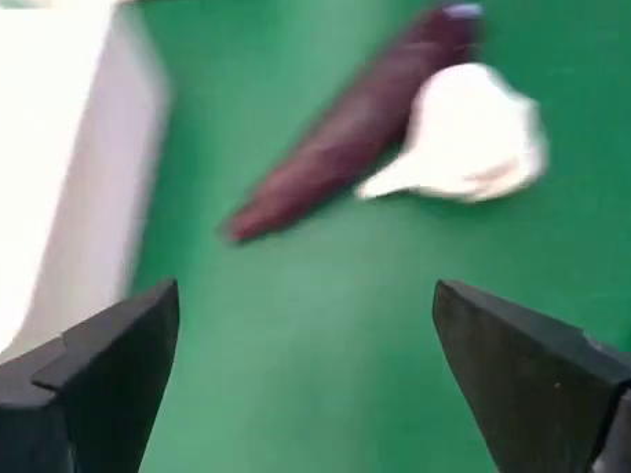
Query: Say whether the white garlic bulb at 462,134 is left of the gripper.
Result: no
Query: Tell me the sideways distance I'd have to cover to line up with the purple eggplant at 349,122. Use inches. Round it.
Result: 1 inch to the right
Query: Tell me how much farther the gripper must advance to line up with the purple eggplant at 349,122. Use inches. Round it.
Result: 5 inches
Query: how far in front of the tool tip is the white garlic bulb at 462,134, along the approach
Use inches. Round it.
Result: 4 inches
Query: How should the TCP move vertically in its camera image, up or down, to point straight at the white garlic bulb at 462,134?
Result: up
